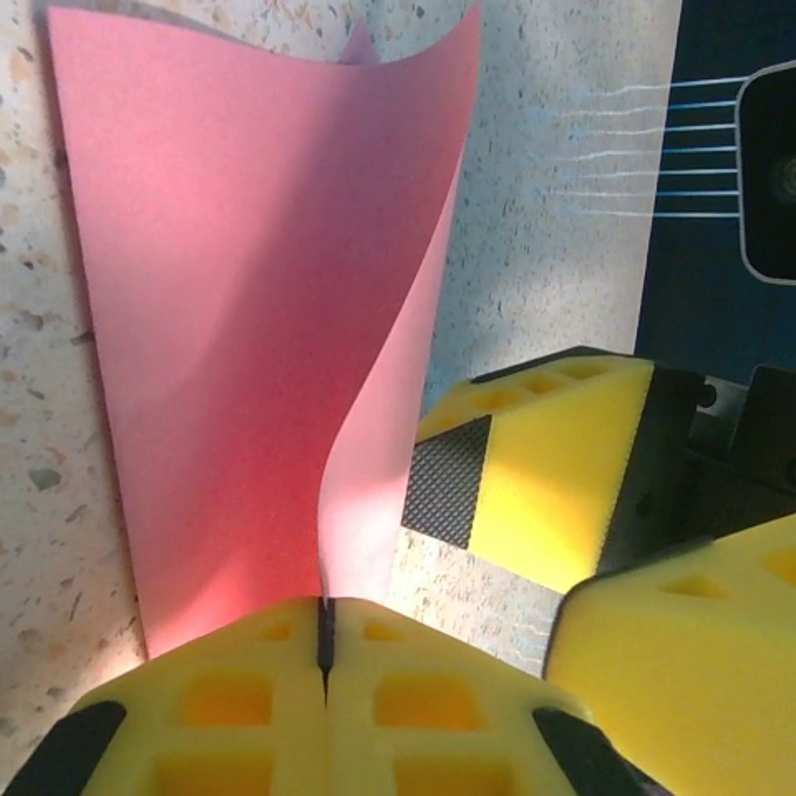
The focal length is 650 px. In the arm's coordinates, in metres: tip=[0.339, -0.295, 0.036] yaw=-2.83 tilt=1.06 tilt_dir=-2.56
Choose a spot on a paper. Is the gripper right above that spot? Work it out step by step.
Paper: pixel (264, 198)
Spot straight below the gripper: (327, 634)
Error right in the image: about 0.012 m (as if seen from straight overhead; perspective puts the point's pixel left of the landing spot)
Error up in the image: about 0.062 m
Image right, in the arm's axes = (cos(yaw), sin(yaw)) = (cos(-2.83), sin(-2.83)) = (-0.952, -0.307)
Image up, in the arm's axes = (-sin(yaw), cos(yaw)) = (0.307, -0.952)
Move = error right * image right + error up * image up = 0.012 * (-0.952, -0.307) + 0.062 * (0.307, -0.952) = (0.008, -0.063) m
Target = tip + move = (0.339, -0.295) + (0.008, -0.063) = (0.347, -0.358) m
Distance to move = sqrt(0.008^2 + (-0.063)^2) = 0.064 m
Lined up (within 0.02 m)? 0.064 >= 0.02, so no
